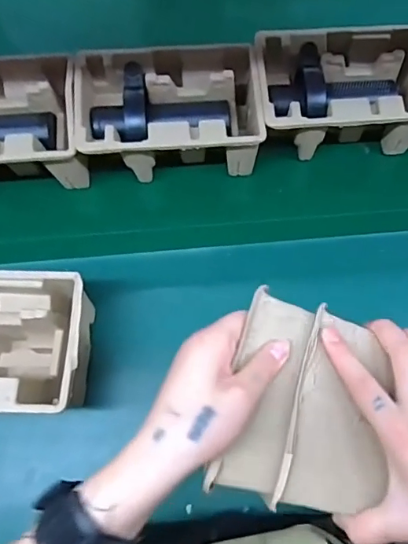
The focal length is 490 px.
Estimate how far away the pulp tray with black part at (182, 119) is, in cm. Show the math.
Edges: (74, 113), (263, 113)
Real size ≈ 24.6 cm
Apparent size = 263 - 74 = 189 px
Distance from the camera = focal length · real size / apparent size = 490 · 24.6 / 189 = 63.8 cm
